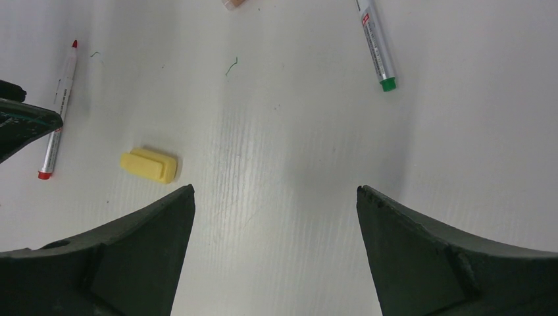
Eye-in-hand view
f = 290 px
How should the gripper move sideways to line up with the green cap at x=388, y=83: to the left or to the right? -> right
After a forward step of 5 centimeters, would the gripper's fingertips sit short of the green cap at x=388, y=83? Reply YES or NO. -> YES
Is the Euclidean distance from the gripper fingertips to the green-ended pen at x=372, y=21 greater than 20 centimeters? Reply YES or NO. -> NO
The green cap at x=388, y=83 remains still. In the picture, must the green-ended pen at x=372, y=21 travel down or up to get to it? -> down
